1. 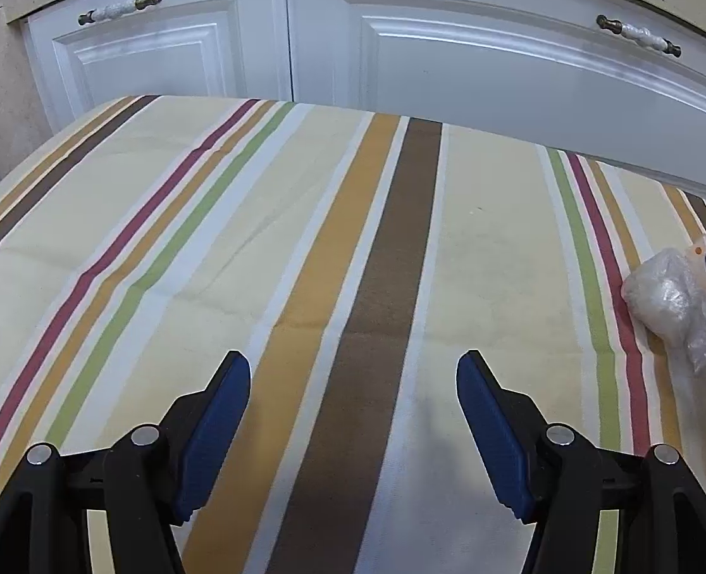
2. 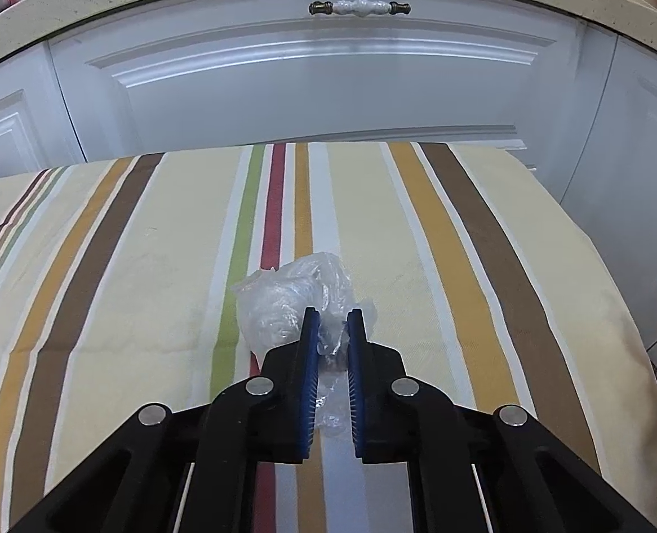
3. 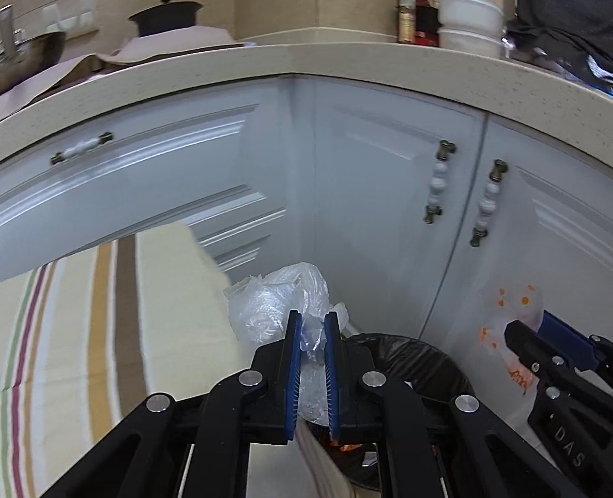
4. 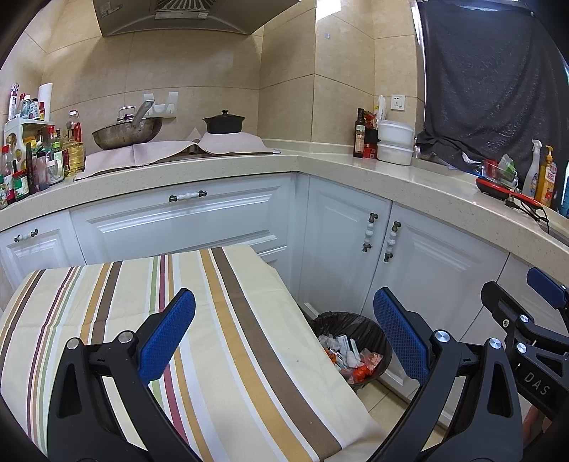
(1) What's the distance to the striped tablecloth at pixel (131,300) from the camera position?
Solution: approximately 348 millimetres
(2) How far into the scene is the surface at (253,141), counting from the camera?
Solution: approximately 837 millimetres
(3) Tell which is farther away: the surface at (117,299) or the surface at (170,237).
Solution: the surface at (170,237)
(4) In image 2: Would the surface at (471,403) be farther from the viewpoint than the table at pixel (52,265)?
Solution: no
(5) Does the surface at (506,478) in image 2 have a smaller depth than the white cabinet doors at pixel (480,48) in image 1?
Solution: yes
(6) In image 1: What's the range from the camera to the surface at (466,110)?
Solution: approximately 405 millimetres
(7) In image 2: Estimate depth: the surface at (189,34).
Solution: approximately 308 millimetres
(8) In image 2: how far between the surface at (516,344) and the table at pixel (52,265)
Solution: approximately 330 millimetres
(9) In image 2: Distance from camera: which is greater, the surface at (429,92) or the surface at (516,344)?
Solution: the surface at (429,92)
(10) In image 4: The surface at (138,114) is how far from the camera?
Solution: approximately 480 millimetres
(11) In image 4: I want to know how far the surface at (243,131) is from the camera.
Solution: approximately 1194 millimetres
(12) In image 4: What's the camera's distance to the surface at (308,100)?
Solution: approximately 832 millimetres
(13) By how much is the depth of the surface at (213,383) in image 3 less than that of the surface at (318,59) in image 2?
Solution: 168 millimetres
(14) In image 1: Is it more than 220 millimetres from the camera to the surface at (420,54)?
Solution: yes
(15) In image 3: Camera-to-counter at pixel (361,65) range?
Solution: approximately 367 millimetres
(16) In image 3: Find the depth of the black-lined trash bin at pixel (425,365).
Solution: approximately 465 millimetres
